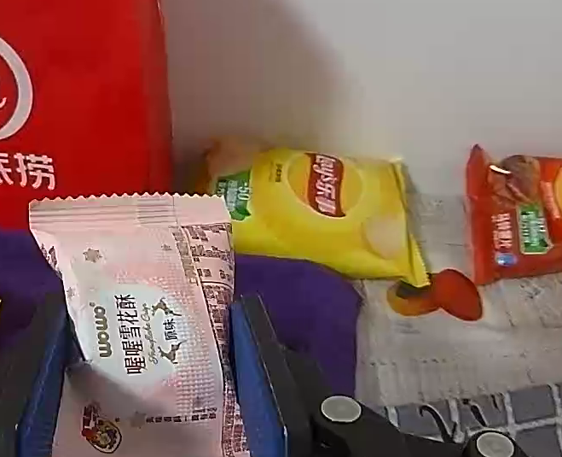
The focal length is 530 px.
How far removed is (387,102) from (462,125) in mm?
79

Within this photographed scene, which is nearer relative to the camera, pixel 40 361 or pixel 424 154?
pixel 40 361

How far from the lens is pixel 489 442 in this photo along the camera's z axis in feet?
0.257

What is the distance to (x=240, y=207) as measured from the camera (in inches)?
14.78

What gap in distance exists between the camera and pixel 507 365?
352mm

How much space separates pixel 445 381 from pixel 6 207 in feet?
1.079

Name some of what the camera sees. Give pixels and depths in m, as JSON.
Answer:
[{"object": "pale pink snack packet", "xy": [149, 336], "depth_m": 0.110}, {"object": "yellow chip bag", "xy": [321, 209], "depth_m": 0.390}, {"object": "orange chip bag", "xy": [549, 221], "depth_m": 0.414}, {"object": "purple cloth bag", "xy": [302, 302], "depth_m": 0.341}]

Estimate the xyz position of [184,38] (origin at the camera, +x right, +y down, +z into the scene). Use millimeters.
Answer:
(-69, -142, 370)

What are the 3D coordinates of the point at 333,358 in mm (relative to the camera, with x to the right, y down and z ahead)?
(33, 77, 308)

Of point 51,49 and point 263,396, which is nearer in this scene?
point 263,396

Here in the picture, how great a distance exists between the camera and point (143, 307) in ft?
0.365

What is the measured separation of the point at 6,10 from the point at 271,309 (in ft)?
0.802

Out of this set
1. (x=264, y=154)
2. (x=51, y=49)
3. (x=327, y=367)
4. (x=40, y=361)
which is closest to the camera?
(x=40, y=361)

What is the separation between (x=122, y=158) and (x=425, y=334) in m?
0.244

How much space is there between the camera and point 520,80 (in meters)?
0.419

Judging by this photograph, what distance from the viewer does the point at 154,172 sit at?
1.082 feet

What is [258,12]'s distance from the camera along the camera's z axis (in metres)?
0.362

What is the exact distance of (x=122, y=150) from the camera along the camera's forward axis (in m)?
0.303
